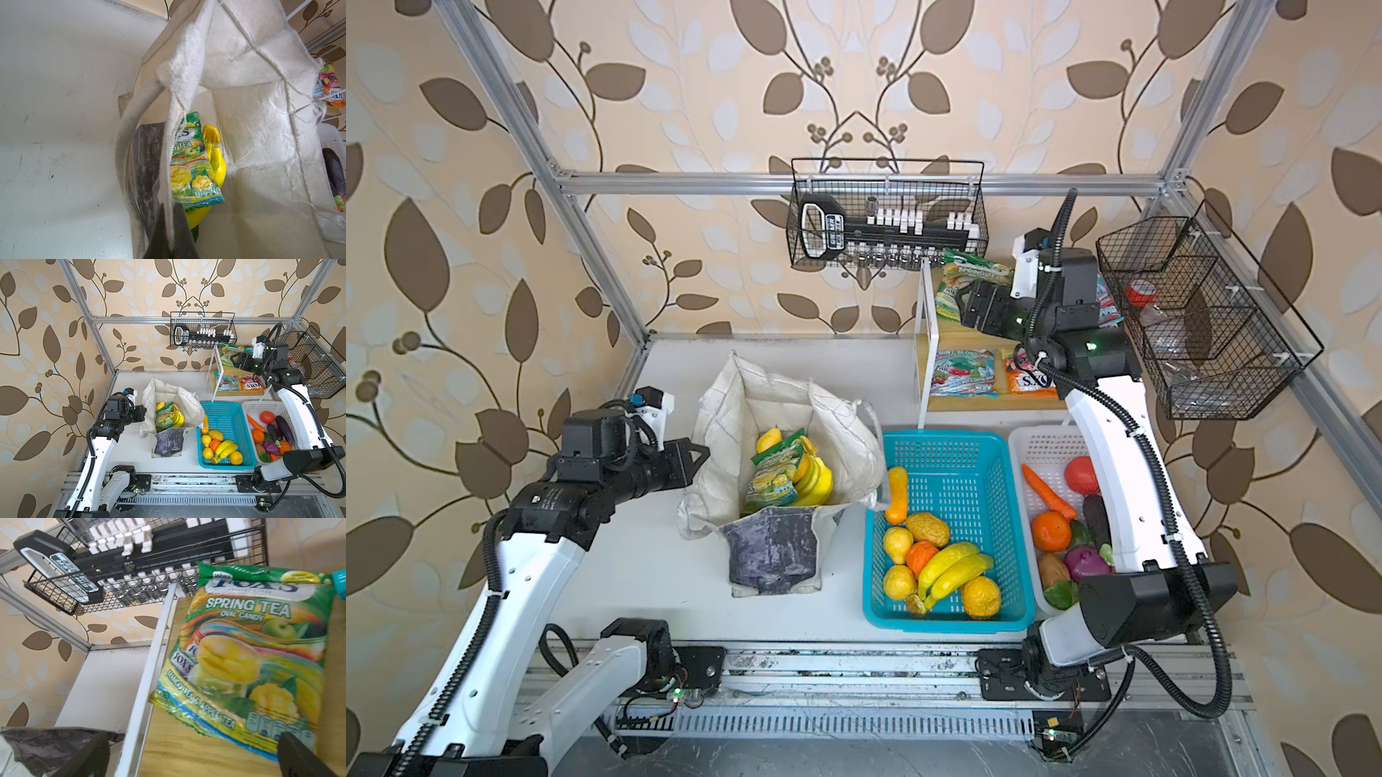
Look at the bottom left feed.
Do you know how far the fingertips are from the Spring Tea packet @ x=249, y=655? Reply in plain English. The distance from the fingertips to the Spring Tea packet @ x=249, y=655 is 2.8 in.
